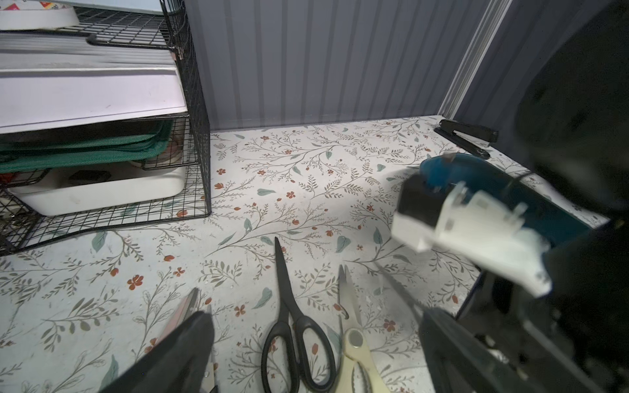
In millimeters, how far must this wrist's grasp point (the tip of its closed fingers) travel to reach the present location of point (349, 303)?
186

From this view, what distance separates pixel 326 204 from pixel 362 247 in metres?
0.096

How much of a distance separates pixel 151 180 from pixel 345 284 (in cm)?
29.2

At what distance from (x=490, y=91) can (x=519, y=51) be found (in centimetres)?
10.1

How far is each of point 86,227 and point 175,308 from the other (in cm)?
18.4

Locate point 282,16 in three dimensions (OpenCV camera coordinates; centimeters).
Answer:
(-6.6, -35.0, 45.9)

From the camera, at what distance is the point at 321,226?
0.347 m

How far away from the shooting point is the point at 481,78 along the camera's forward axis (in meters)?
0.677

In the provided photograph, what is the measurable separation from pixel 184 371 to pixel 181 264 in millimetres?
234

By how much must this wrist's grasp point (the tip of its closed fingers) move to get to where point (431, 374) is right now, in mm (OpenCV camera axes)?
(47, 17, -7)

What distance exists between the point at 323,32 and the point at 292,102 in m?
0.163

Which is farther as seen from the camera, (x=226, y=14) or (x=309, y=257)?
(x=226, y=14)

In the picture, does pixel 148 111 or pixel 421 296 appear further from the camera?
pixel 421 296

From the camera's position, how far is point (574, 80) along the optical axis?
0.071 metres

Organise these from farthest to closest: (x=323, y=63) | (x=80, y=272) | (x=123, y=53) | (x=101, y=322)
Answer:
(x=323, y=63)
(x=80, y=272)
(x=101, y=322)
(x=123, y=53)

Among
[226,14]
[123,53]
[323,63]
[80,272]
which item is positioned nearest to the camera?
[123,53]

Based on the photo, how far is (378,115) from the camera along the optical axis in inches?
27.59

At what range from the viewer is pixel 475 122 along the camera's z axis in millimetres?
707

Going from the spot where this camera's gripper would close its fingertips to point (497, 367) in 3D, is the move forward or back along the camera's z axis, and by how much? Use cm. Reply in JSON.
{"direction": "back", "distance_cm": 3.3}

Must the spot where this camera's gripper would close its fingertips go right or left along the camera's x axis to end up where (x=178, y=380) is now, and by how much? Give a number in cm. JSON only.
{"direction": "left", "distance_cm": 4.9}

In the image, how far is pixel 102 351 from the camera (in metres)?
0.209

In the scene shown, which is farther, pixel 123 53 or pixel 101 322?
pixel 101 322

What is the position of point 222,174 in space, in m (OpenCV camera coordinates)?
(-0.171, -0.038, 0.411)

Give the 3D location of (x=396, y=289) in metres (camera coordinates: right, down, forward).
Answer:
(0.107, 0.113, 0.285)

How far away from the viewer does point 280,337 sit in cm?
23.5

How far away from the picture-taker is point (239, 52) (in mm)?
473

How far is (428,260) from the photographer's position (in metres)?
0.321
